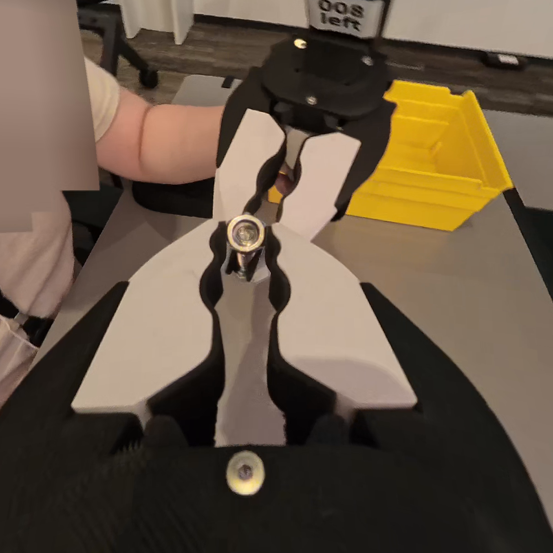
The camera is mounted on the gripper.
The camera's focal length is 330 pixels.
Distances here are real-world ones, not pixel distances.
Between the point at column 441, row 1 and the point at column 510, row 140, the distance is 94.4 in.
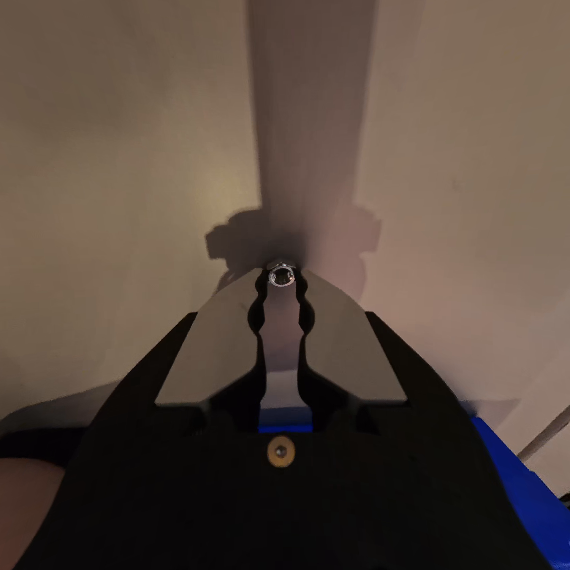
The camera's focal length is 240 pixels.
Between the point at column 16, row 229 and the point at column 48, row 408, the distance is 6.2 in.
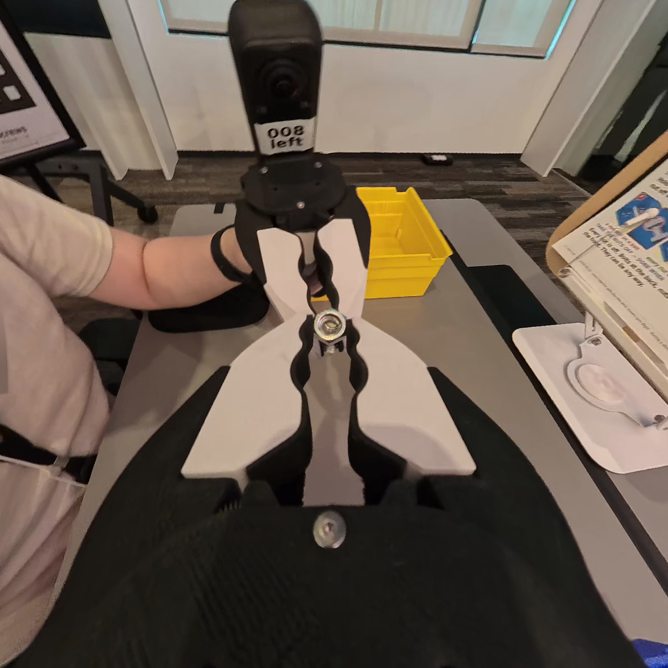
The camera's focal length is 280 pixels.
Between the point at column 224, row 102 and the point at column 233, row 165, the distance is 16.6 in.
